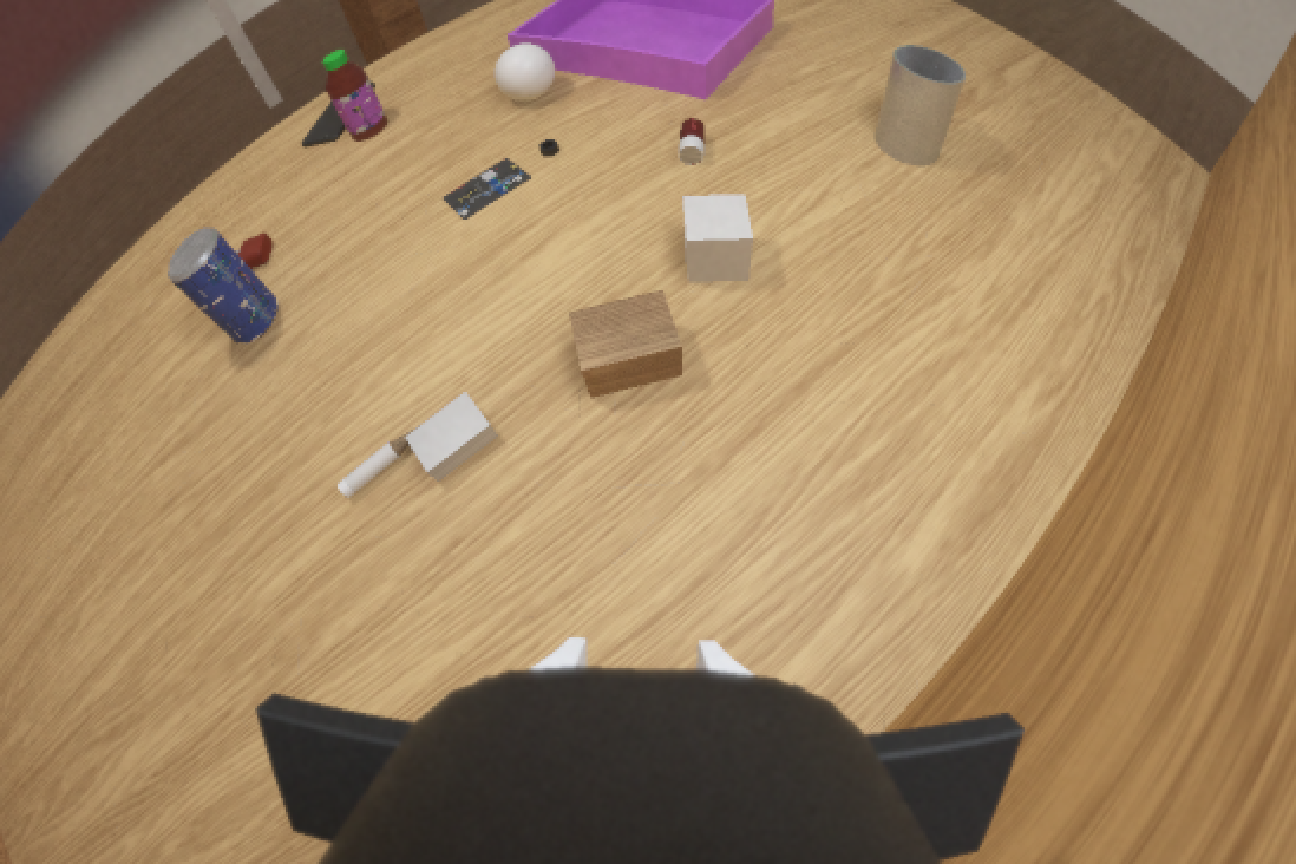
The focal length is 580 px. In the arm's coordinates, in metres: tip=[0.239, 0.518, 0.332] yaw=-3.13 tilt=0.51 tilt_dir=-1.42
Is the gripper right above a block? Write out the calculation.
Block: at (626, 343)
Going straight down, the gripper lands at: (674, 671)
Offset right in the image ≈ -0.034 m
Offset up in the image ≈ 0.222 m
Image right, in the arm's axes = (cos(yaw), sin(yaw)) = (cos(-3.13), sin(-3.13)) = (-1.000, -0.012)
Image up, in the arm's axes = (-sin(yaw), cos(yaw)) = (0.012, -1.000)
Move = offset right × image right + offset up × image up = -0.034 × (-1.000, -0.012) + 0.222 × (0.012, -1.000) = (0.037, -0.222) m
Target = tip + move = (0.239, 0.518) + (0.037, -0.222) = (0.276, 0.296) m
Length of the move = √(0.037² + (-0.222)²) = 0.225 m
Lined up (within 0.02 m)? 0.225 ≥ 0.02, so no
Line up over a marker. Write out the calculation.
Marker: at (374, 466)
Going straight down, the gripper lands at: (674, 671)
Offset right in the image ≈ -0.234 m
Offset up in the image ≈ 0.140 m
Image right, in the arm's axes = (cos(yaw), sin(yaw)) = (cos(-3.13), sin(-3.13)) = (-1.000, -0.012)
Image up, in the arm's axes = (-sin(yaw), cos(yaw)) = (0.012, -1.000)
Move = offset right × image right + offset up × image up = -0.234 × (-1.000, -0.012) + 0.140 × (0.012, -1.000) = (0.236, -0.137) m
Target = tip + move = (0.239, 0.518) + (0.236, -0.137) = (0.475, 0.381) m
Length of the move = √(0.236² + (-0.137)²) = 0.273 m
Lined up before moving (within 0.02 m)? 0.273 ≥ 0.02, so no
